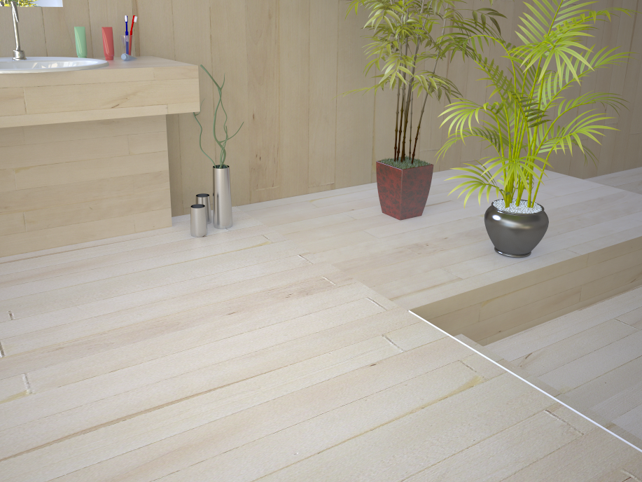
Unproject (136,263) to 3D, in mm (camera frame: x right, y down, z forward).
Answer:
(-744, 88, 2497)

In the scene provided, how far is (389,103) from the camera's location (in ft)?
11.7

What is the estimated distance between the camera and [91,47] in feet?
8.46

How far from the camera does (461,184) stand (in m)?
2.47

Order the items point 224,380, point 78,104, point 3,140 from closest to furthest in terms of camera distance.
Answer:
point 224,380 → point 78,104 → point 3,140

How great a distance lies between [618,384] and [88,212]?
219cm

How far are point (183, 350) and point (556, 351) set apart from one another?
1.43 meters

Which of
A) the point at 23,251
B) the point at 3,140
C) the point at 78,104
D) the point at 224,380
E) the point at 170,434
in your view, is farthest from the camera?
the point at 23,251

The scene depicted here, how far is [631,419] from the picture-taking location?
2.05 meters

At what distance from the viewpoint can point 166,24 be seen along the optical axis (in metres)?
2.72

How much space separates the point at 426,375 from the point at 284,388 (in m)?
0.40

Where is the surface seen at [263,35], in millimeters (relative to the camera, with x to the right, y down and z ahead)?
(-284, -1014, 2994)

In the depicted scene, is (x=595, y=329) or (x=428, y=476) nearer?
(x=428, y=476)

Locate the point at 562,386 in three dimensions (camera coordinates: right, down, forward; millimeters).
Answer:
(843, 504, 2218)

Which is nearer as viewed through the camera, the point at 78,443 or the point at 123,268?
the point at 78,443

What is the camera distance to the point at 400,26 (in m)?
2.85

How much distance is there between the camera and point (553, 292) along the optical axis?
262 cm

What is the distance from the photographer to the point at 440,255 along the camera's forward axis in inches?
103

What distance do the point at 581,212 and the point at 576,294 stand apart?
649 millimetres

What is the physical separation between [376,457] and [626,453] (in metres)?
0.59

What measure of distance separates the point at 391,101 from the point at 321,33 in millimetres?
626

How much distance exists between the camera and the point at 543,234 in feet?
8.37

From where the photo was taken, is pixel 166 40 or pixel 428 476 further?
pixel 166 40
